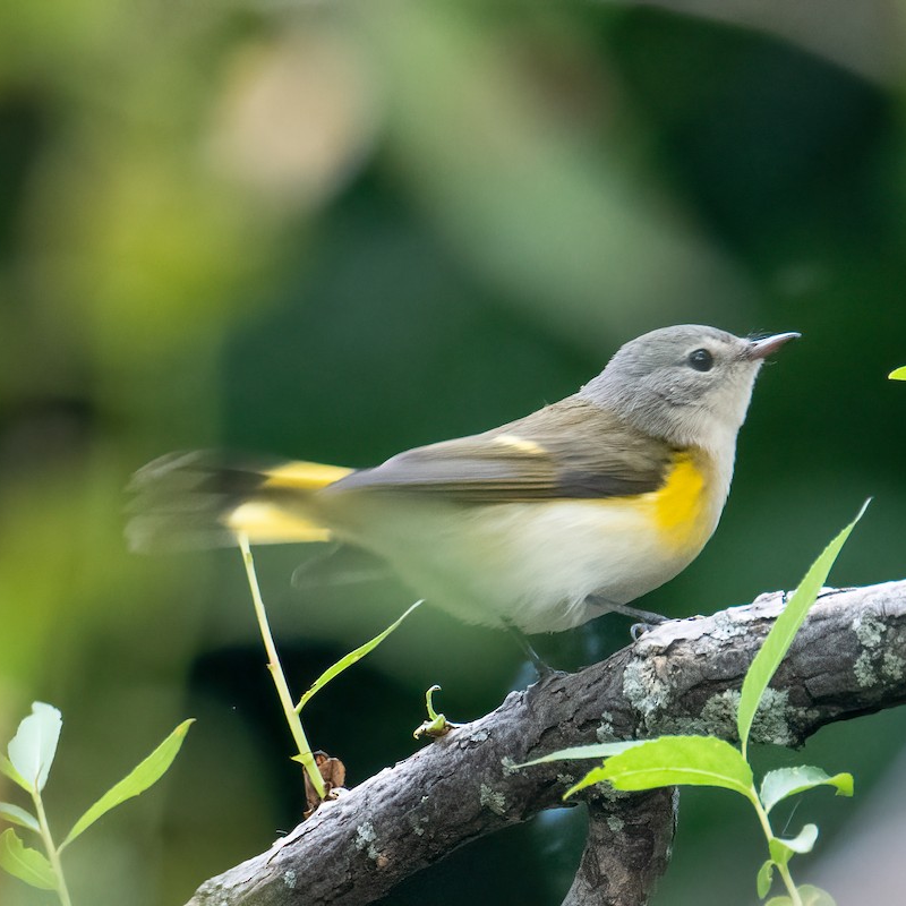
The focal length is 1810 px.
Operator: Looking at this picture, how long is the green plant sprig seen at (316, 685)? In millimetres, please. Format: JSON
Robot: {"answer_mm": 47}
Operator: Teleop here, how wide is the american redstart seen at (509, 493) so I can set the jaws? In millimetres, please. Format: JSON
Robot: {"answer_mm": 42}
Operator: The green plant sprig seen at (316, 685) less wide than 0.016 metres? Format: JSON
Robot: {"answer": false}
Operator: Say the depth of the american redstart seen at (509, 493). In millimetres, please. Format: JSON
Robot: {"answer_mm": 374}
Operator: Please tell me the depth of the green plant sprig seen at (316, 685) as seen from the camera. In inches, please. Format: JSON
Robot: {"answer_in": 11.3}
